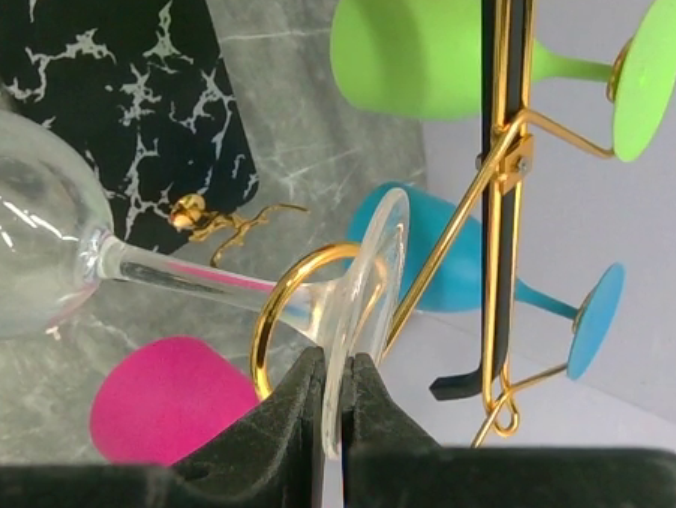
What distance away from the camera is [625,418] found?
616 millimetres

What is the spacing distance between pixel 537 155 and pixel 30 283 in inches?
19.91

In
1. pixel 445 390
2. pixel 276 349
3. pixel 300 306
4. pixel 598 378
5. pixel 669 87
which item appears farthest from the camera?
pixel 598 378

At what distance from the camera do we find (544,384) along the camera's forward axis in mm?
672

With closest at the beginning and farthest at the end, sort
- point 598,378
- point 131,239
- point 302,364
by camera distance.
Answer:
point 302,364 → point 131,239 → point 598,378

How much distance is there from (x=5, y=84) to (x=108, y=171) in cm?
7.6

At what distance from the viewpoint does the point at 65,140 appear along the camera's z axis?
357mm

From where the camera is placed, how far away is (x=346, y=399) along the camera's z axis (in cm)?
10.5

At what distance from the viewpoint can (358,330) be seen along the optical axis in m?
0.155

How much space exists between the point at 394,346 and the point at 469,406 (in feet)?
0.437

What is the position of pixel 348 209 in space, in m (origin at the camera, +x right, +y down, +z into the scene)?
(0.011, -0.045, 0.604)

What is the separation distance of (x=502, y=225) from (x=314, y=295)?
4.15 inches

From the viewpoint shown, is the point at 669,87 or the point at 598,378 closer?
the point at 669,87

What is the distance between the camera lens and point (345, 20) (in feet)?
1.096

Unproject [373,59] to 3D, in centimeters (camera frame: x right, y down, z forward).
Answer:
(2.0, -10.7, 33.1)

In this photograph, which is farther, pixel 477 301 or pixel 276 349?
pixel 276 349

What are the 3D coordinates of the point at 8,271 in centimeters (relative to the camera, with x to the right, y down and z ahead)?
(-8.6, 0.5, 15.7)

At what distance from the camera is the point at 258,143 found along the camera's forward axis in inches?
19.34

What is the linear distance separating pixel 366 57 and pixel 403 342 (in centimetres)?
49.0

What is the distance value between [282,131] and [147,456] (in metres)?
0.306

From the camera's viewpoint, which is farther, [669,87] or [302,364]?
[669,87]

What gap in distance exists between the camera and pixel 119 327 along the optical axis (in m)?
0.443

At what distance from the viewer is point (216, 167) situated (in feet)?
1.454
